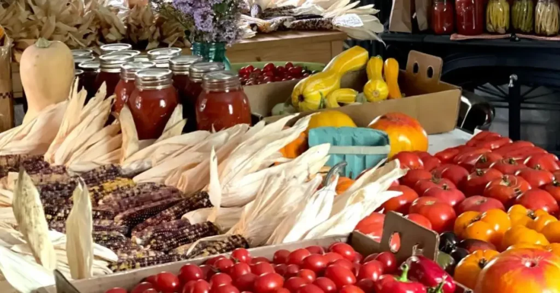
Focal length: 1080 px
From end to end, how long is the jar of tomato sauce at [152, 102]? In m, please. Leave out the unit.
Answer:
0.14
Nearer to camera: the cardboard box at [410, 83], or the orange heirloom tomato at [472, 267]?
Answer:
orange heirloom tomato
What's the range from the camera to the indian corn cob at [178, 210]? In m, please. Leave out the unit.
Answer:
1.81
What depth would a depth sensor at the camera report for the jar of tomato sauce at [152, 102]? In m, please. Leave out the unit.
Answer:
2.06
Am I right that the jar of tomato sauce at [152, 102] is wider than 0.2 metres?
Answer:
no
